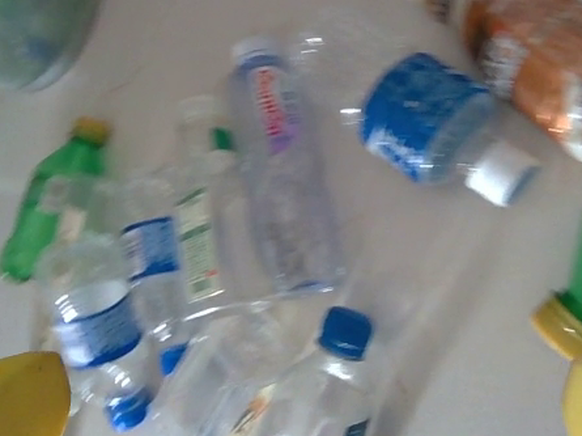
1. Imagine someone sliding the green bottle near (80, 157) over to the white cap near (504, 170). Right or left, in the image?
right
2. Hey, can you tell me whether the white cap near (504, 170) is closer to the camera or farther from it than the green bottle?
closer
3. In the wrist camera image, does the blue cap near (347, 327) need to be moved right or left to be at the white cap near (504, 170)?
right
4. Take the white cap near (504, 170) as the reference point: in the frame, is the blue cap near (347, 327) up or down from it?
down
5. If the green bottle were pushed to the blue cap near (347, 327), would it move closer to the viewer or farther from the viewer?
closer
